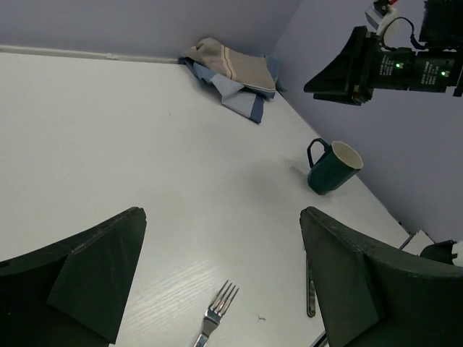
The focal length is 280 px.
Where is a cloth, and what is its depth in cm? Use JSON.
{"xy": [243, 92], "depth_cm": 81.0}
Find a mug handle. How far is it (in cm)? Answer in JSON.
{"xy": [322, 141], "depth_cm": 66.3}
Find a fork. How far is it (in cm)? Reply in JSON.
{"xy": [219, 305], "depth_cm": 39.3}
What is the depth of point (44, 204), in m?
0.369
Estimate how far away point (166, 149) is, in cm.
53.2
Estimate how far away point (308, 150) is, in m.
0.678
